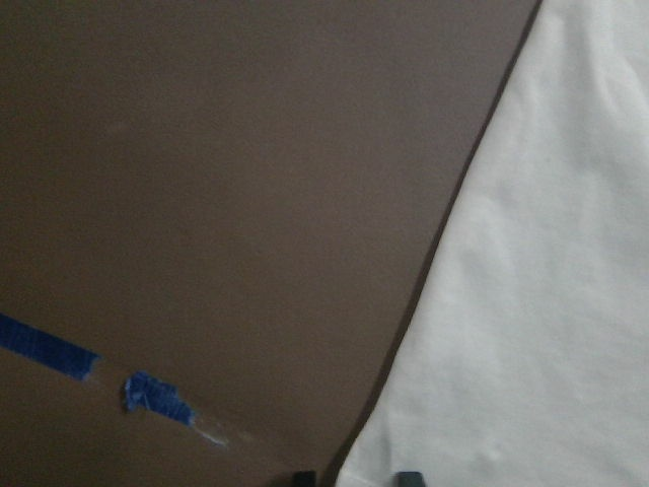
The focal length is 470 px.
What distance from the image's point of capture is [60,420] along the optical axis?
15.6 cm

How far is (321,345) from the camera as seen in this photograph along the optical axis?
0.519 feet

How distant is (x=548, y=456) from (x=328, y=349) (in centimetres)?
8.1

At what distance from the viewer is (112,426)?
15.6cm

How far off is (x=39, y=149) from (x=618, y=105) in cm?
19.9

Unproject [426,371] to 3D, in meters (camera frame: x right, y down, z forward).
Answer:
(0.034, 0.042, 0.158)

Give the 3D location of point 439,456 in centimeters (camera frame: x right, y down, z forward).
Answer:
(3.8, 6.9, 15.6)

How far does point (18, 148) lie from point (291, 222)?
0.10 metres

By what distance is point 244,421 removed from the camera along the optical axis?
0.16 metres

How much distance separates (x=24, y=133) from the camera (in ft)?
0.53

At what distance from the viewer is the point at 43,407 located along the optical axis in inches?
6.14

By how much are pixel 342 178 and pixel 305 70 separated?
1.55 inches

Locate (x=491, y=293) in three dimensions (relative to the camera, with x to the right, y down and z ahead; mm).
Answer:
(56, 16, 159)

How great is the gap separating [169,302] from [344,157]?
0.251ft

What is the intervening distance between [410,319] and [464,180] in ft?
0.17

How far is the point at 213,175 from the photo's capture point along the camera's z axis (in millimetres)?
160

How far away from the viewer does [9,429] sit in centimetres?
15.6

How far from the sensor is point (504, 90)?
0.16 metres
